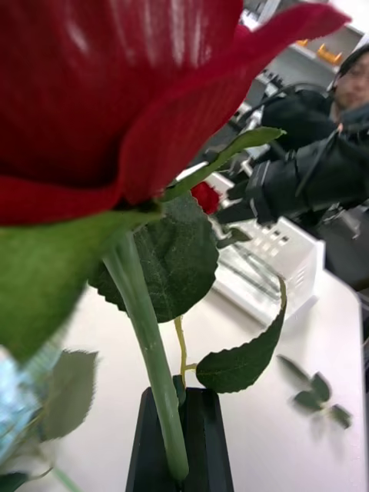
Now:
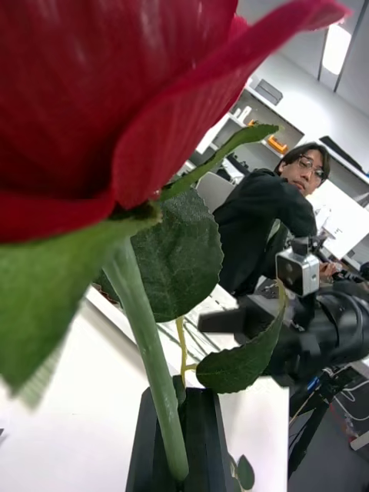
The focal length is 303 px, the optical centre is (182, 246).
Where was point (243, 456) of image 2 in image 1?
[317, 373]
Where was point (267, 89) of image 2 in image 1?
out of view
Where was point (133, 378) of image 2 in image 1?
[202, 309]
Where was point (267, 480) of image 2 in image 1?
[343, 394]
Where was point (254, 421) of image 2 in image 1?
[326, 343]
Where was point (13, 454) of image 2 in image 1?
[109, 372]
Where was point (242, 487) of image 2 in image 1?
[319, 399]
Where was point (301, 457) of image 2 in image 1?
out of view
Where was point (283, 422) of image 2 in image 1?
[356, 343]
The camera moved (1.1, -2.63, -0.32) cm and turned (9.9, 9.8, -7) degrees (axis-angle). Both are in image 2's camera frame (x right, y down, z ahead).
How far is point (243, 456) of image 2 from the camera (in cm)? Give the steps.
Same point in image 1: (317, 373)
Lens distortion: too large to triangulate
Depth by eye ≈ 54.6 cm
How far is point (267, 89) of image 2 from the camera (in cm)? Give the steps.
Same point in image 1: out of view, so can't triangulate
Depth by eye ≈ 487.5 cm
